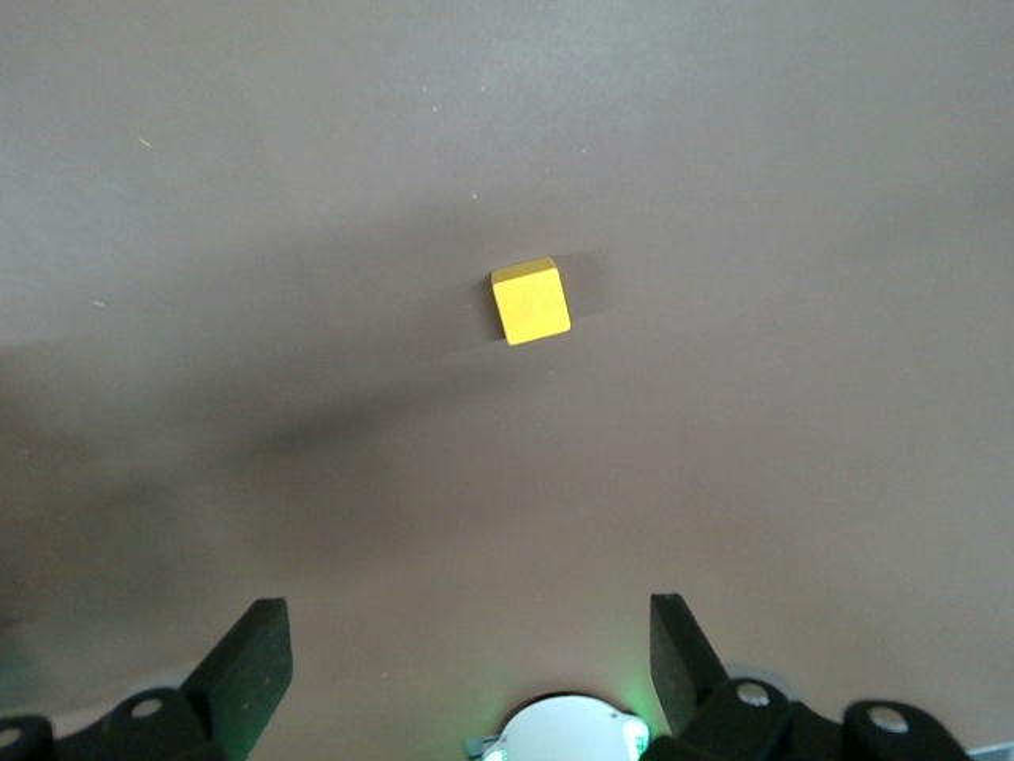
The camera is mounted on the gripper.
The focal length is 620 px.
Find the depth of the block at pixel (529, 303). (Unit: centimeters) 46.8 cm
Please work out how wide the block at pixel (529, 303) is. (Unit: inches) 2.0 in
